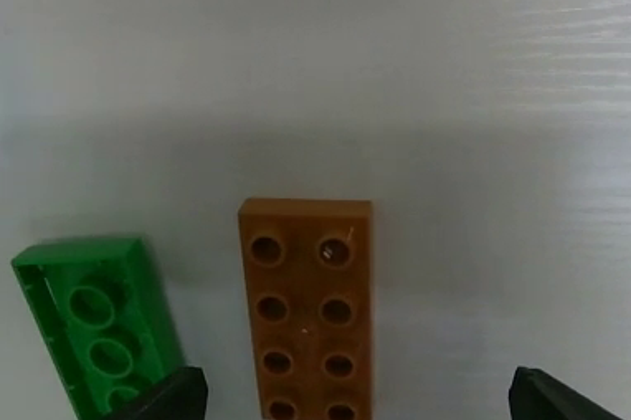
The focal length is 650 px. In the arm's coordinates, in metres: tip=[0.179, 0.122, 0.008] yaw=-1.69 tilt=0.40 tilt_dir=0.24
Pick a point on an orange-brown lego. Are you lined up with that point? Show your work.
Orange-brown lego: at (308, 248)
Spot straight below the gripper: (366, 343)
Offset right in the image ~ -0.013 m
Offset up in the image ~ 0.026 m
Image right, in the arm's axes = (cos(yaw), sin(yaw)) = (cos(-1.69), sin(-1.69)) = (-0.119, -0.993)
Image up, in the arm's axes = (-sin(yaw), cos(yaw)) = (0.993, -0.119)
Move = offset right * image right + offset up * image up = -0.013 * (-0.119, -0.993) + 0.026 * (0.993, -0.119) = (0.027, 0.010) m
Goal = tip + move = (0.179, 0.122) + (0.027, 0.010) = (0.206, 0.132) m
Length of the move = sqrt(0.027**2 + 0.010**2) = 0.029 m
Lined up (within 0.02 m)? 0.029 >= 0.02, so no
